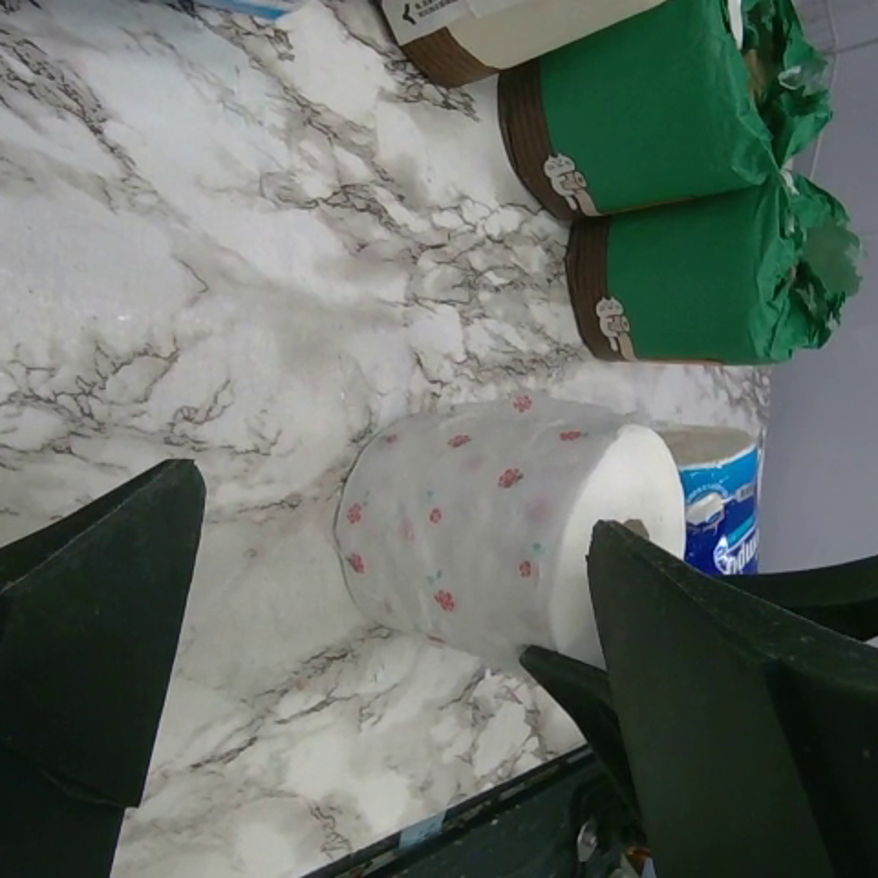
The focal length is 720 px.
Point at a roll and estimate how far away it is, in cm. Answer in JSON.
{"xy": [472, 503], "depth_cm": 27.5}
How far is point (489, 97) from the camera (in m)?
0.38
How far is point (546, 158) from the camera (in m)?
0.39
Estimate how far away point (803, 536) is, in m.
0.77
